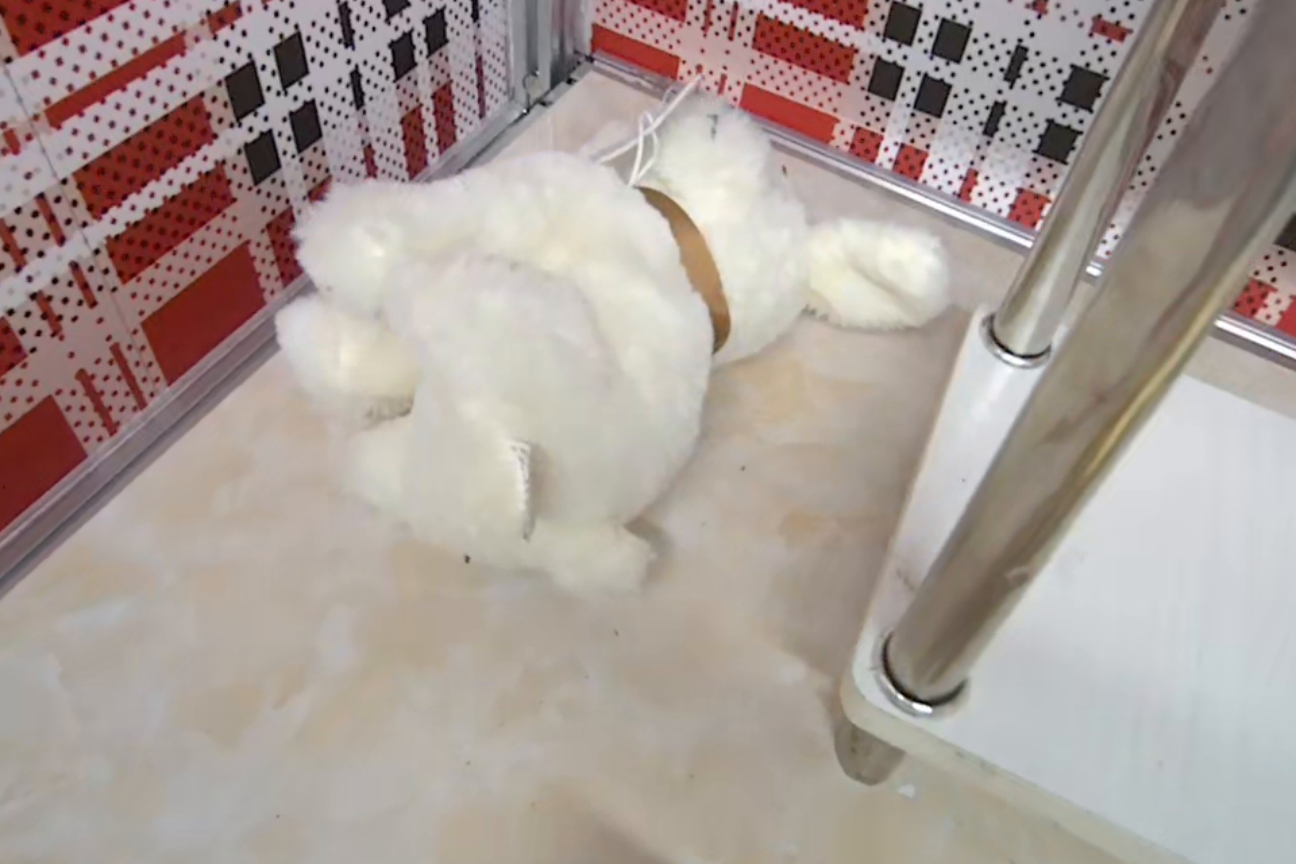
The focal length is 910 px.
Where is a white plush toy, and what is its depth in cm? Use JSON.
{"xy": [527, 311], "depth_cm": 29.5}
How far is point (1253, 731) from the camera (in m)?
0.29
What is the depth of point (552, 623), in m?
0.36
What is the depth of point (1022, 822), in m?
0.33
